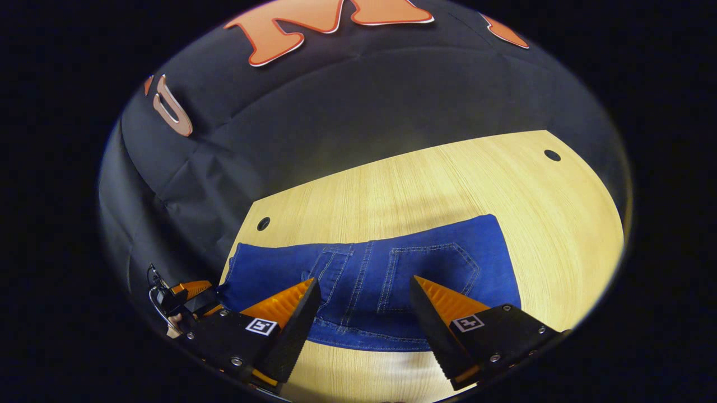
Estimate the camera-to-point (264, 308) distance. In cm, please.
8.8 cm
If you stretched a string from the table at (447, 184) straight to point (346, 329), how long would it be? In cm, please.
34.0 cm
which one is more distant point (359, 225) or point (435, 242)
point (359, 225)
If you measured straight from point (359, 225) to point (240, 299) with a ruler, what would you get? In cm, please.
35.4 cm
